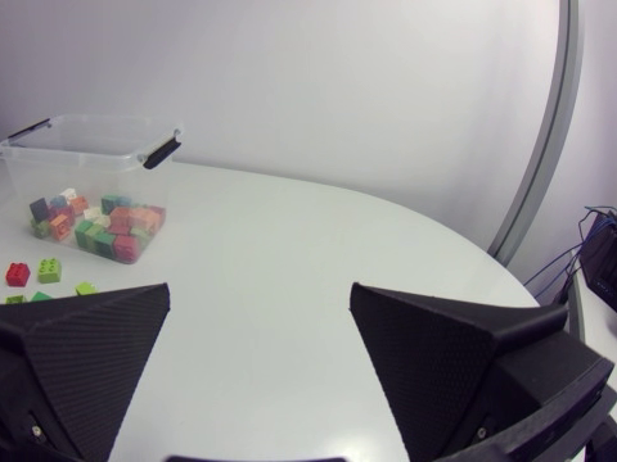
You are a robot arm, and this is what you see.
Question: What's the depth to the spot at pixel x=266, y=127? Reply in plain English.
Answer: About 26.7 in.

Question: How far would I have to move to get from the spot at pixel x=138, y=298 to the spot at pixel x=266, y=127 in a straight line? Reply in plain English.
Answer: Roughly 26.0 in.

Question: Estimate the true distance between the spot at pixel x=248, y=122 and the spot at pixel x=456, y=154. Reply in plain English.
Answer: It comes to 22.5 in.

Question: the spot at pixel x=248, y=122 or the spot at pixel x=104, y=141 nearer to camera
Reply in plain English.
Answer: The spot at pixel x=104, y=141, I think.

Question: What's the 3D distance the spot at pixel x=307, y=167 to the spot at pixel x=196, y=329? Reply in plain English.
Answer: Best guess: 20.7 in.

